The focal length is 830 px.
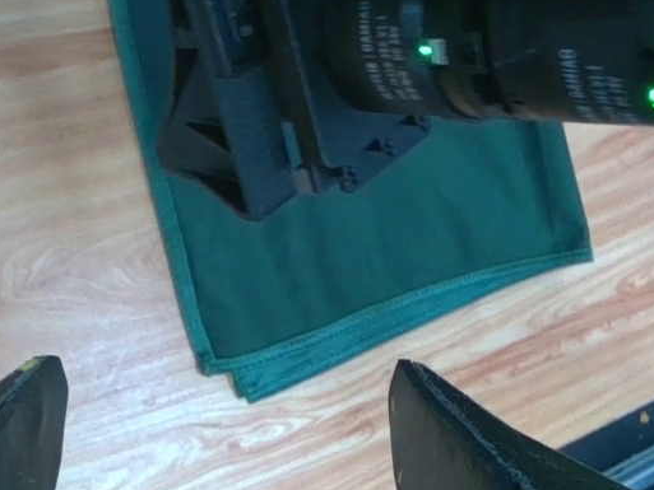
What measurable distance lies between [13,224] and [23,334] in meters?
0.05

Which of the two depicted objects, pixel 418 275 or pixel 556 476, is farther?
pixel 418 275

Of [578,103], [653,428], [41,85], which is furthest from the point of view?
[653,428]

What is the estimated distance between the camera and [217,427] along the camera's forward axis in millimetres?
378

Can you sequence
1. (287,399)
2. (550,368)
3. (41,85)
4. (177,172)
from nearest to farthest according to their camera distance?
1. (177,172)
2. (41,85)
3. (287,399)
4. (550,368)

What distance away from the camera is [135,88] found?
0.36 metres

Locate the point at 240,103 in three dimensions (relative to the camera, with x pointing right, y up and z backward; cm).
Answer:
(-2.7, 4.3, -25.3)

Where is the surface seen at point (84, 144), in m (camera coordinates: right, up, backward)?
(-0.105, 0.044, -0.350)

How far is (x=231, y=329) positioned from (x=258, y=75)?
160 mm

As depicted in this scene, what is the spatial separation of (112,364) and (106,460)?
1.64 inches

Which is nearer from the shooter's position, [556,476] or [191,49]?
[556,476]

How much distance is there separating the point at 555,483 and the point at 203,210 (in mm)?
299

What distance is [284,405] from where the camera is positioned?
1.305ft

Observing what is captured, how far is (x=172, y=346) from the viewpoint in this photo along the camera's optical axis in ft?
1.21

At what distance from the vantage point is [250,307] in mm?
389

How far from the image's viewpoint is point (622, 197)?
531 millimetres

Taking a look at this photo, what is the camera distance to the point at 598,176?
0.52 m

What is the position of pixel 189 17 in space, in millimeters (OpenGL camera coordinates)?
(-42, 69, -249)

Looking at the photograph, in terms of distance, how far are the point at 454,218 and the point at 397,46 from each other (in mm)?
238

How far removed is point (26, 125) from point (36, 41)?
1.43 inches

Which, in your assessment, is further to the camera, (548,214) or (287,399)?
(548,214)

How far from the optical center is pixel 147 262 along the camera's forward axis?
363 mm

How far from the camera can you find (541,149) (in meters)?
0.49
